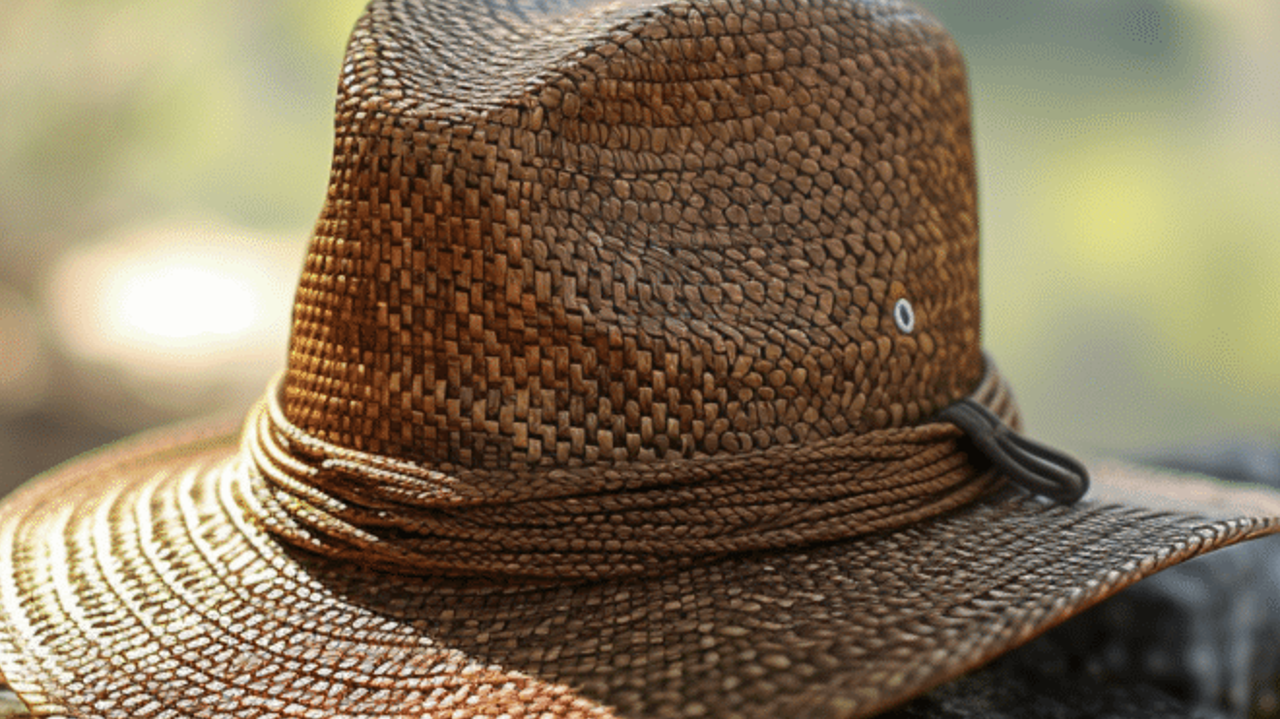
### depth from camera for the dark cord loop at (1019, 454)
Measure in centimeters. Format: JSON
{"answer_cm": 56.8}

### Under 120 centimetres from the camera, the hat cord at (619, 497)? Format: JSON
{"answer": true}

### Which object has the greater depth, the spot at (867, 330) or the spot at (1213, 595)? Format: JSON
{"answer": "spot at (1213, 595)"}

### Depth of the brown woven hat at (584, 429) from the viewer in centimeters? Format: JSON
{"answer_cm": 53.9}

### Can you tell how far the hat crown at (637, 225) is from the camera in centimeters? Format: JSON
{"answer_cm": 55.2}

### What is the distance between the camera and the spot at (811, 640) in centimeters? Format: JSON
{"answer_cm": 49.9}

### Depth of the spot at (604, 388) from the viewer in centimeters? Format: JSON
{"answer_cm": 53.8}

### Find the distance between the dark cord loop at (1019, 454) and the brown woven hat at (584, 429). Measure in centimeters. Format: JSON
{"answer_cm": 12.1}

